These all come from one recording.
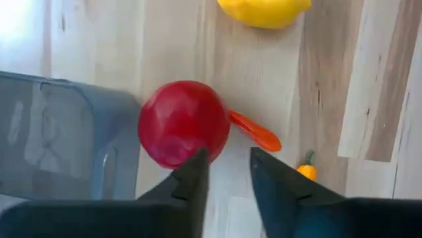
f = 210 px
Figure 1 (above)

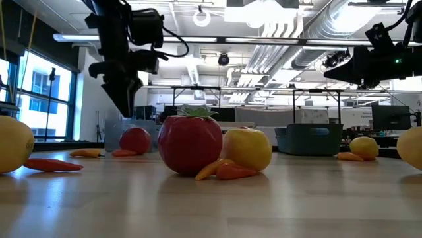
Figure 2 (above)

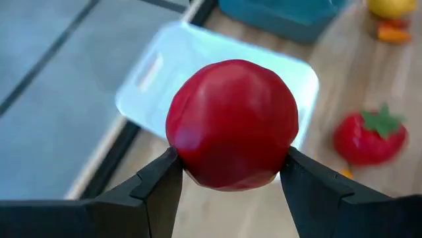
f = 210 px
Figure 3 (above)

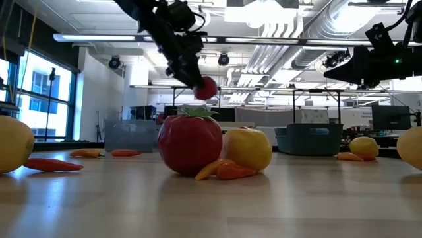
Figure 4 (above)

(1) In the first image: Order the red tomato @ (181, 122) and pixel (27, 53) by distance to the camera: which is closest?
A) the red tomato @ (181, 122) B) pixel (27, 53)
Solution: A
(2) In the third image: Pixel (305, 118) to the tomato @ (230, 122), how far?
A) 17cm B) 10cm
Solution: A
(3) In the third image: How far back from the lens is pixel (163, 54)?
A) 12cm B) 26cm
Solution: B
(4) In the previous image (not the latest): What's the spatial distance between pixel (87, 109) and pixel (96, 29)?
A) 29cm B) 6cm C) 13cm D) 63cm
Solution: D
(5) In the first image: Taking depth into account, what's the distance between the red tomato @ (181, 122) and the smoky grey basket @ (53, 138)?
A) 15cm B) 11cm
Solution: A
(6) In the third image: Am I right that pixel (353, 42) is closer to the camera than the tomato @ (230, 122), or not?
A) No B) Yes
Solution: A
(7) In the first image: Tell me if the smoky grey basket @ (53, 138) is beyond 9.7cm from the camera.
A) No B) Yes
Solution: B
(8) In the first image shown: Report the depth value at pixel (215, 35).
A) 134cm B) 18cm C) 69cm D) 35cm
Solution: B
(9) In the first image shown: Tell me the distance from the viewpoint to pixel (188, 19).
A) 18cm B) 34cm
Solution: A
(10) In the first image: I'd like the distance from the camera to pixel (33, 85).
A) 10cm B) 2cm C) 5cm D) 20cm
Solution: D
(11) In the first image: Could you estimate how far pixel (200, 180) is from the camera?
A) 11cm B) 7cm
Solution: B
